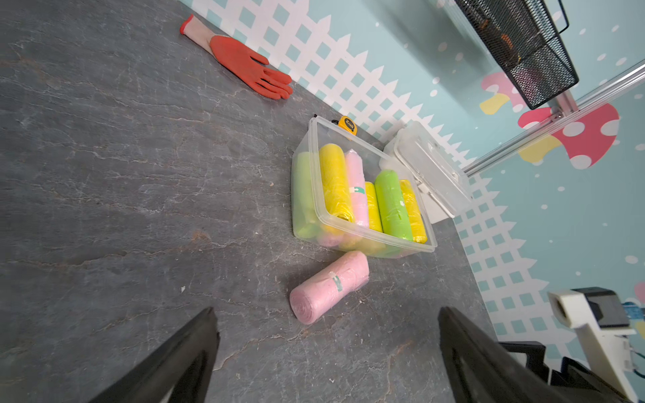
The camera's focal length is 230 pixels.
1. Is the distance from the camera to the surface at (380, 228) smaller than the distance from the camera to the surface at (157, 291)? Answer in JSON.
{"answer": false}
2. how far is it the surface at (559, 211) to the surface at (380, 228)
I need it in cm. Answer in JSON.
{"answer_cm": 64.2}
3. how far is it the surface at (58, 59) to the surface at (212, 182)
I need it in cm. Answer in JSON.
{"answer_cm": 21.5}
